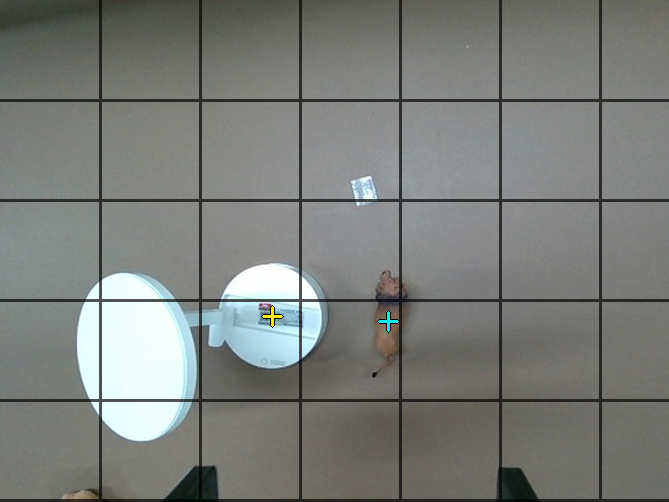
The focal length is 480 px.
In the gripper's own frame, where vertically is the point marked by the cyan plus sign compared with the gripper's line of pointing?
up: 0.9 cm
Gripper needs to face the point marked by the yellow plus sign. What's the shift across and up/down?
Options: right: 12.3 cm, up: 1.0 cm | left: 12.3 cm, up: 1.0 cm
left: 12.3 cm, up: 1.0 cm
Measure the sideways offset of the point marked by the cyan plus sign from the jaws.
right: 0.9 cm
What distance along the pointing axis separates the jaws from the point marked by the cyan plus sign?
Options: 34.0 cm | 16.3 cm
34.0 cm
